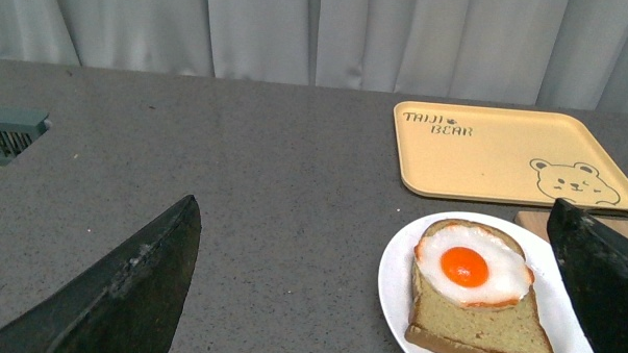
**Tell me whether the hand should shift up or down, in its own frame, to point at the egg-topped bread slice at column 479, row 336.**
down

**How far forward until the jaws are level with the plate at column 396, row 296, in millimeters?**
166

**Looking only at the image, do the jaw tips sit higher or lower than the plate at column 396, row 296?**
higher

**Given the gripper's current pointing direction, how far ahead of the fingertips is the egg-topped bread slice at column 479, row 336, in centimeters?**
12.0

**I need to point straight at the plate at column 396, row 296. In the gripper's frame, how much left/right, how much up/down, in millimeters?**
right: 46 and down: 239

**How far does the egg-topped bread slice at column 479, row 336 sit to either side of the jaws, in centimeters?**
right: 10.4

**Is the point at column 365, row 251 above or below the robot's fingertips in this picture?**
below

